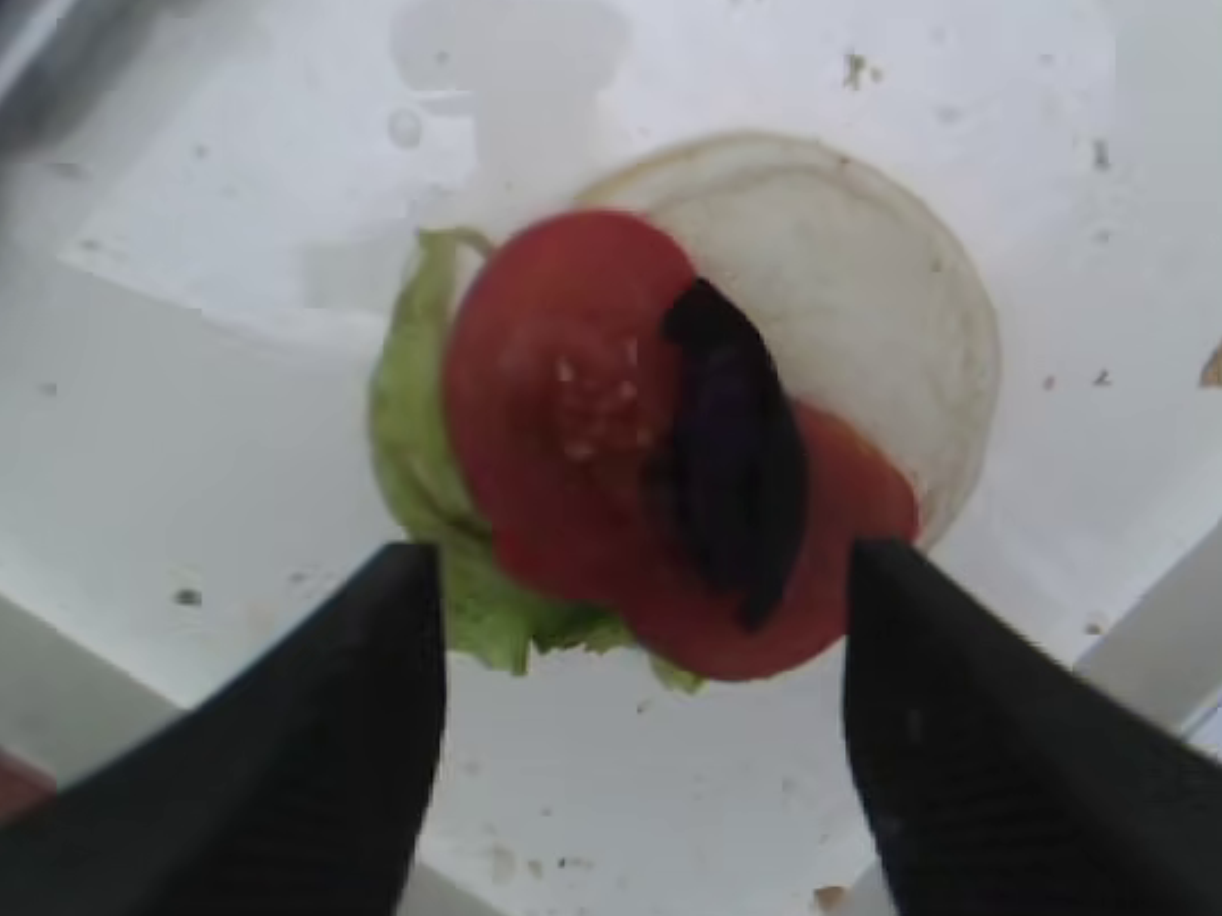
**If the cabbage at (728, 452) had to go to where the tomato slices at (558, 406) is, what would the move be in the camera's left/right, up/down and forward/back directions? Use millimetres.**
27 millimetres left, 7 millimetres up, 7 millimetres forward

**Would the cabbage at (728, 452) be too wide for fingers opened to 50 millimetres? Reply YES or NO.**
NO

